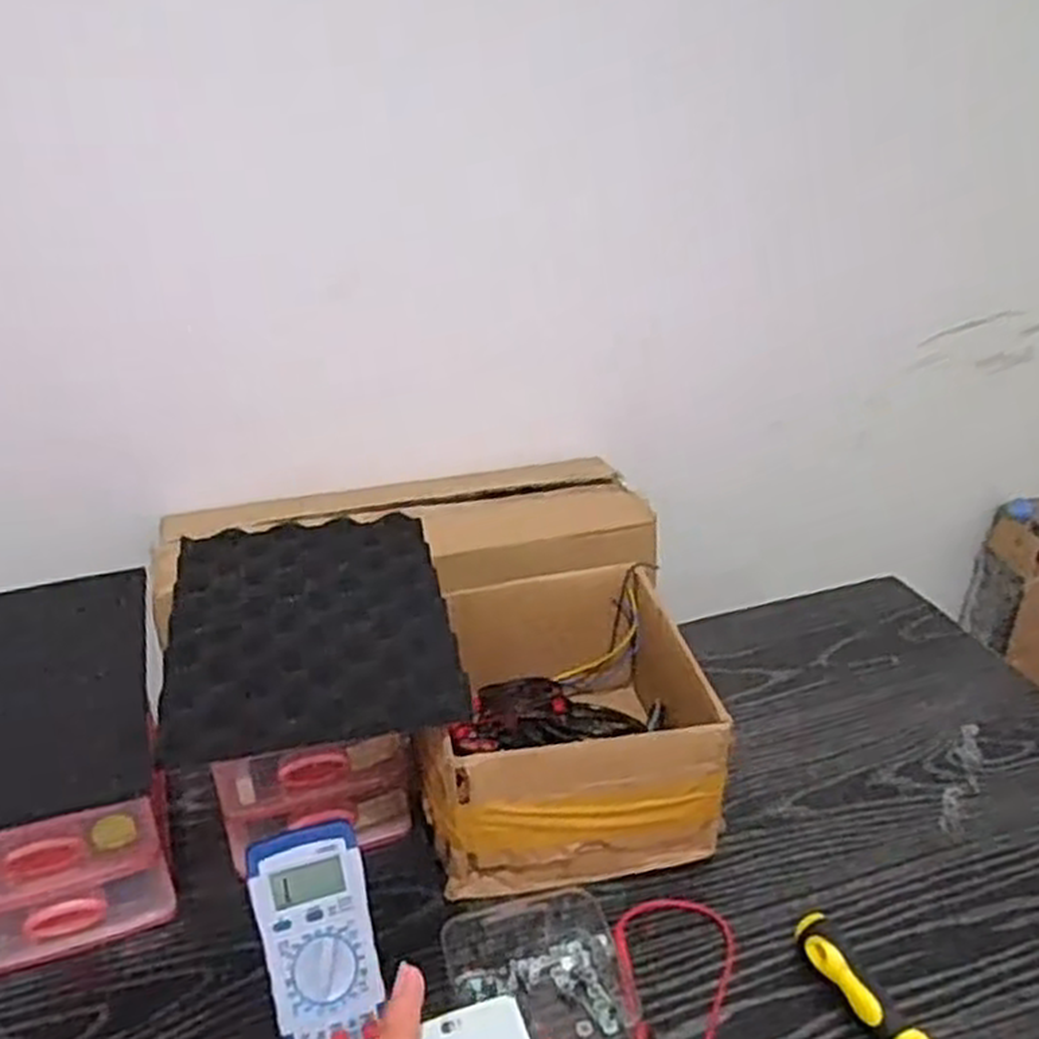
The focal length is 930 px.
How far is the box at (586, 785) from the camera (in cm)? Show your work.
Edge pixels: (573, 571), (573, 885)
True size ≈ 24.6 cm
Size in pixels = 885 − 571 = 314 px
Depth = focal length × true size ÷ size in pixels = 930 × 24.6 ÷ 314 = 72.9 cm
